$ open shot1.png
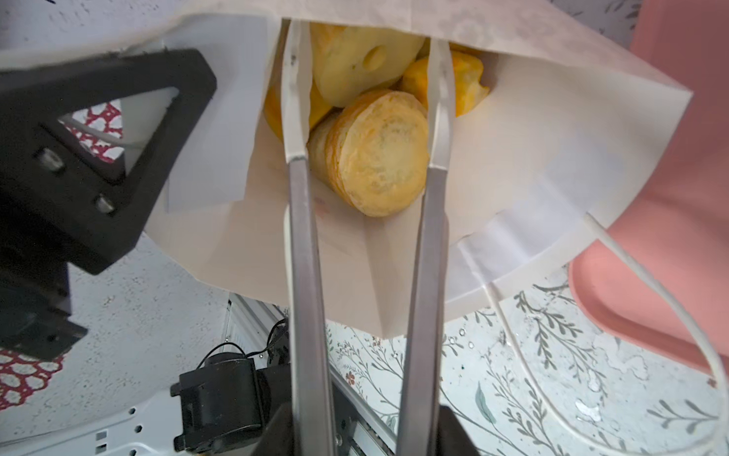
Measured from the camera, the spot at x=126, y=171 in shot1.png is 5.4 inches away.
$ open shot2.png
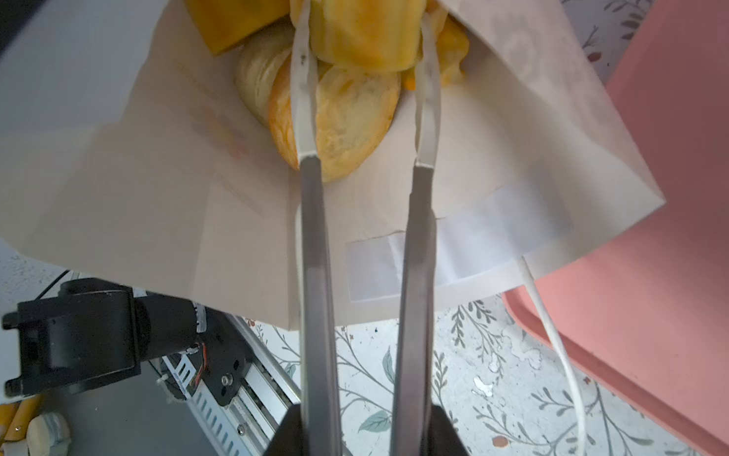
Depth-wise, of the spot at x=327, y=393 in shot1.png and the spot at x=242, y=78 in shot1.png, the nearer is the spot at x=327, y=393 in shot1.png.
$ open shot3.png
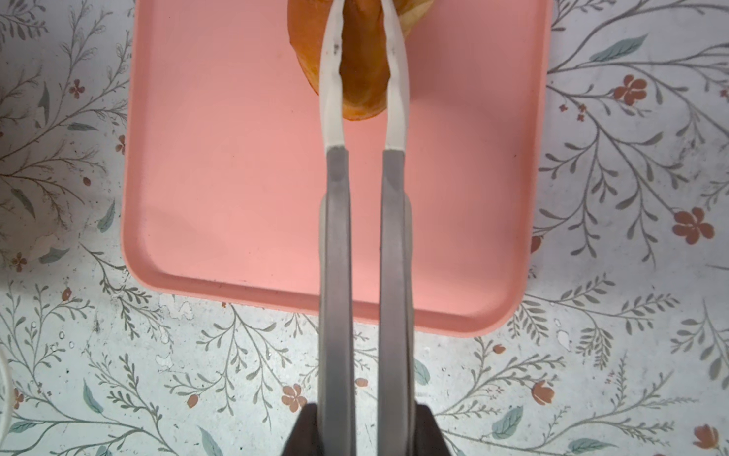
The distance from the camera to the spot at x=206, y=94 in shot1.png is 5.5 inches.
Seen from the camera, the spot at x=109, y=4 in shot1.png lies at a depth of 18.1 inches.
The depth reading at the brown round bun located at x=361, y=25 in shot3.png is 6.0 inches.
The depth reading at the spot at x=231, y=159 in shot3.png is 9.1 inches.
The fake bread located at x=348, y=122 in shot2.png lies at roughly 5.8 inches from the camera.
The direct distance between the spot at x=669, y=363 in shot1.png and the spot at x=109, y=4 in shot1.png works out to 27.1 inches.
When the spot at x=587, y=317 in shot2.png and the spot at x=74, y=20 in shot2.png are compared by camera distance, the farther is the spot at x=587, y=317 in shot2.png.
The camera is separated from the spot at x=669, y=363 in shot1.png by 7.1 inches.
